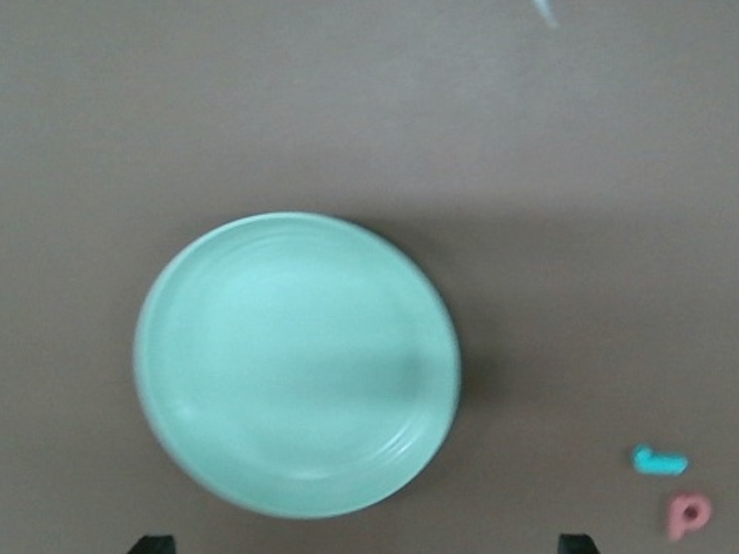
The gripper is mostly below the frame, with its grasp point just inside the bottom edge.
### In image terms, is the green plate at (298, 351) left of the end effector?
Yes.

